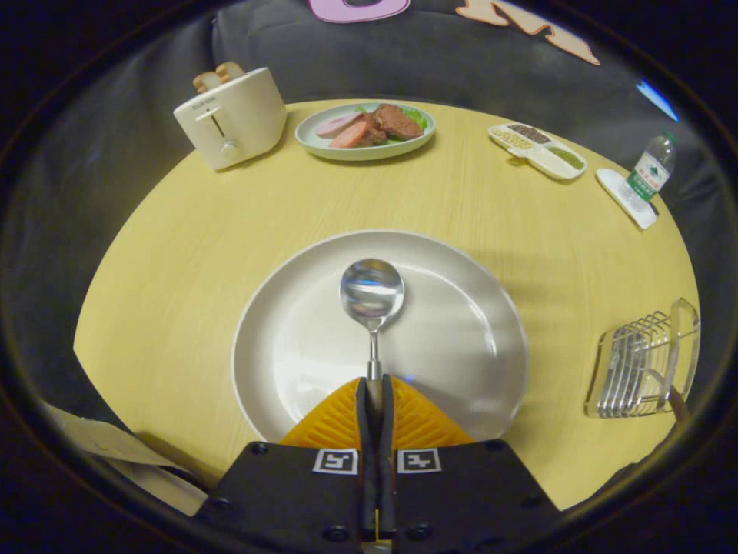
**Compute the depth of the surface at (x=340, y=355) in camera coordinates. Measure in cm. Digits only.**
18.3

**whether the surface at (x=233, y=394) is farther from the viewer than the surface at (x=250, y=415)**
Yes

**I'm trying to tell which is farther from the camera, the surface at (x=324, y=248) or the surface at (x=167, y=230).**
surface at (x=167, y=230)

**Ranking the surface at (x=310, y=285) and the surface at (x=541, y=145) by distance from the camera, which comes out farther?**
surface at (x=541, y=145)

